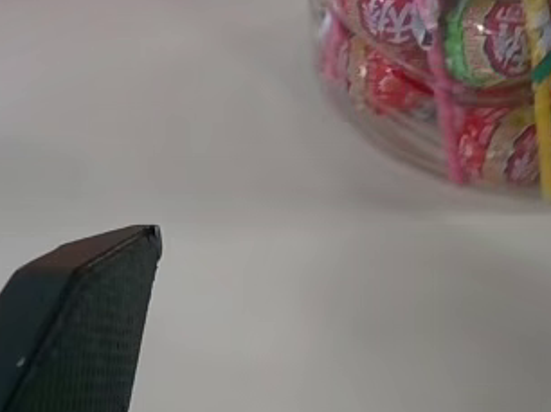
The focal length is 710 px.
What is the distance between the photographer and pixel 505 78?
0.166m

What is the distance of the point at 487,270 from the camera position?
173 mm

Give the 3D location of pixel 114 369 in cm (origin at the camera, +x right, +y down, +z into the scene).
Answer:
(-1.9, 1.9, 8.5)

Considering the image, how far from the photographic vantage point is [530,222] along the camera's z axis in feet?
0.602

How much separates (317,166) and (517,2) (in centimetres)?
8.1

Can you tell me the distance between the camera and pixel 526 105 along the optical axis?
0.554ft

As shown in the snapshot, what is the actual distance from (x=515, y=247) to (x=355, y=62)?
0.066 metres

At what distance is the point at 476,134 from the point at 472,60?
0.022m

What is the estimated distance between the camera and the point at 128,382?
0.297 feet

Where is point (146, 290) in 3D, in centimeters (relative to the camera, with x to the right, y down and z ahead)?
(-1.7, 1.2, 9.9)

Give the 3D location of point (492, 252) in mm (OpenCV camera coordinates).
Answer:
(56, 12, 177)

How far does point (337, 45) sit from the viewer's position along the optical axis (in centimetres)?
20.0

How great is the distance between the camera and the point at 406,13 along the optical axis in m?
0.170

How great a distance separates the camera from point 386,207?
19.7 centimetres

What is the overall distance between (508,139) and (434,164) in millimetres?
26

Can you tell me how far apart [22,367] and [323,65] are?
16.5cm

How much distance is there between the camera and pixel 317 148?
220 millimetres
